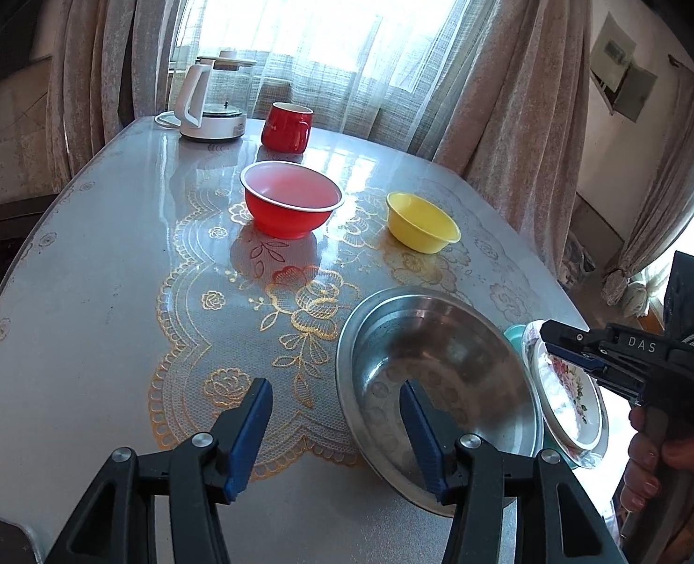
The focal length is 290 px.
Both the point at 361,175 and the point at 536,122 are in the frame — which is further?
the point at 536,122

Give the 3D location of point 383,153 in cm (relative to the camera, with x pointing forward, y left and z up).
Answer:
(72.2, -10.0, 34.9)

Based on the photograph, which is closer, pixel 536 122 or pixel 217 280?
pixel 217 280

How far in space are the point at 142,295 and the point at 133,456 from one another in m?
0.179

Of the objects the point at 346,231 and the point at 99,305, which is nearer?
the point at 99,305

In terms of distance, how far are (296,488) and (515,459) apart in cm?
13.1

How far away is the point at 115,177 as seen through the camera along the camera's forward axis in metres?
0.291

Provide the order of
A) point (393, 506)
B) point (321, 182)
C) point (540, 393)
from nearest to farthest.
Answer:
point (393, 506)
point (540, 393)
point (321, 182)

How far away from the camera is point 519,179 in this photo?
3.082 ft

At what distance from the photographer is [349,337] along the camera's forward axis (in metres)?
0.172

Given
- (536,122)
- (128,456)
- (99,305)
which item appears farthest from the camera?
(536,122)

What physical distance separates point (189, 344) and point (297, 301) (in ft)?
0.329

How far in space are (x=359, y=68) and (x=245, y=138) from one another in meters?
0.573

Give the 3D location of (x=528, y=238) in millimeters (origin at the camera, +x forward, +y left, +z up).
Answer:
(1202, -892, 231)

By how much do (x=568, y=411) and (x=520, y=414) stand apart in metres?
0.155

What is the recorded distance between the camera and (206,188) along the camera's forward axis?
0.332 meters

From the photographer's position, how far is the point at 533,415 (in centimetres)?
17.7

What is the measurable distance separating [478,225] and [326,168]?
1.148ft

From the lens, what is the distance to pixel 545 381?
26.5 cm

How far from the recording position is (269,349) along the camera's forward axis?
204 millimetres

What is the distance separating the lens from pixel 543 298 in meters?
0.470

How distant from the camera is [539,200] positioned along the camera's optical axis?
110.7 cm

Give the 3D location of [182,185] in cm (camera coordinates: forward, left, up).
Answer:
(32.0, 21.4, 13.3)
